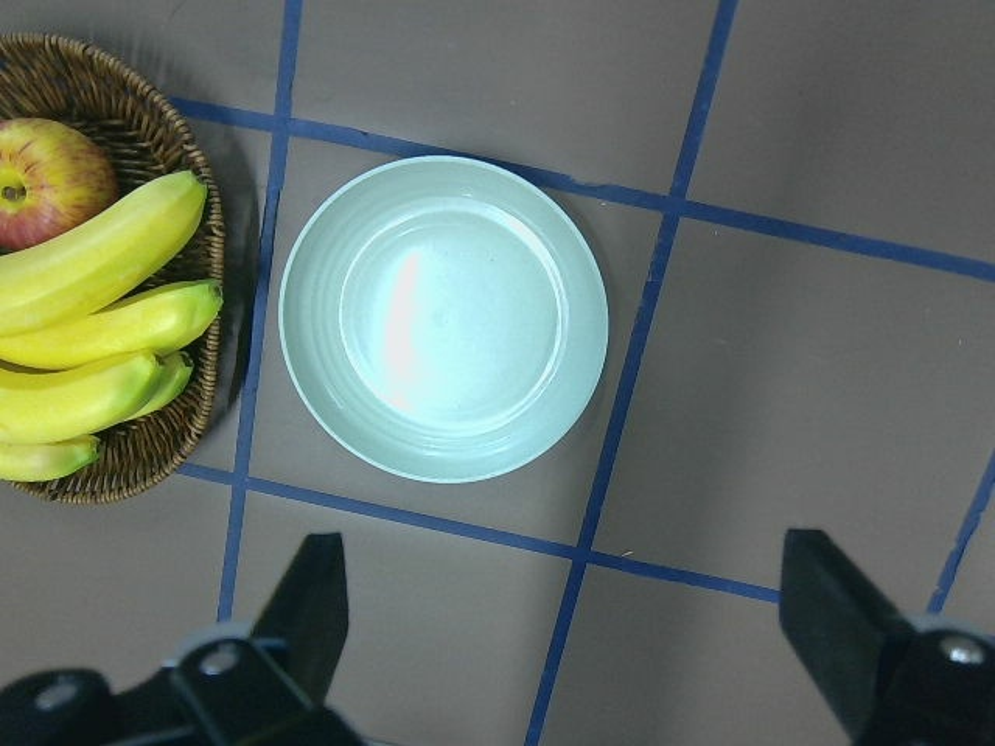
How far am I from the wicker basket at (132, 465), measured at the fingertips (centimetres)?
39.7 centimetres
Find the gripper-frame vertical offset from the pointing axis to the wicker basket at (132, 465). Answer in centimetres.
down by 8.4 centimetres
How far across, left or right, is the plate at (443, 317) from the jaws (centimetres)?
left by 5.9 centimetres
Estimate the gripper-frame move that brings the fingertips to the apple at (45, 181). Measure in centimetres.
left by 26.0 centimetres; up by 9.0 centimetres; forward by 23.8 centimetres
